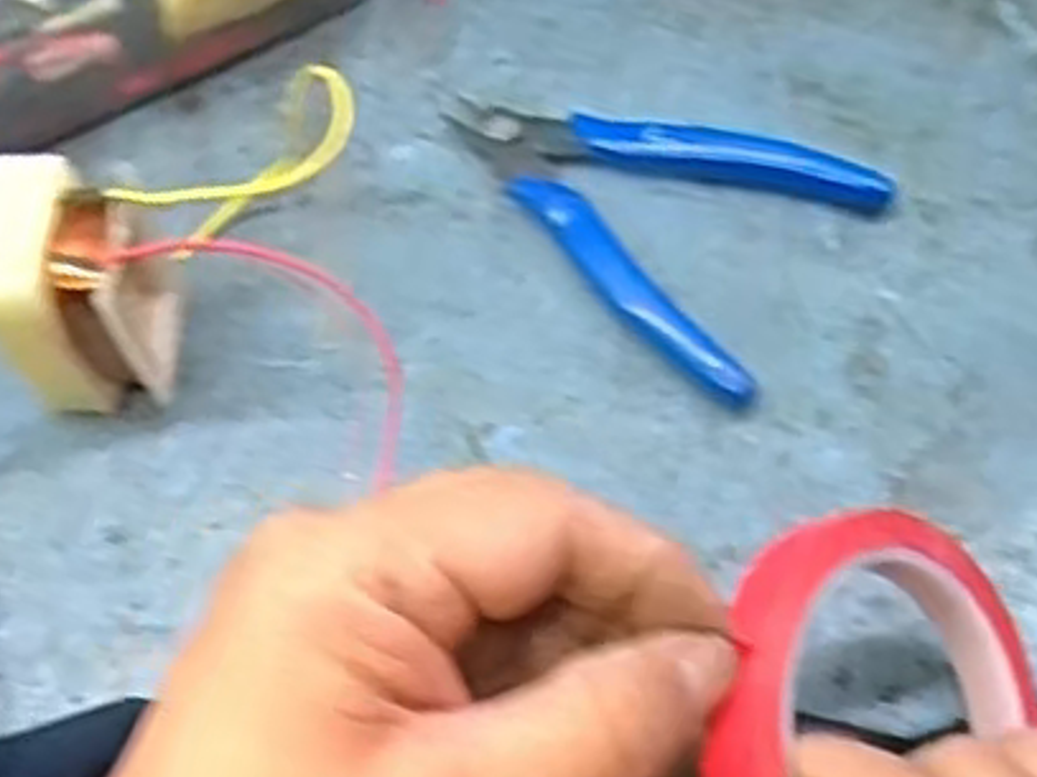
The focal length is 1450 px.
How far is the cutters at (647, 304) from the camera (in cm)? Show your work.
Edge pixels: (445, 114), (893, 198)
Physical span ≈ 12.7 cm
Span in pixels = √((893 - 445)² + (198 - 114)²) = 456 px
Depth = focal length · physical span / span in pixels = 1450 · 12.7 / 456 = 40.4 cm
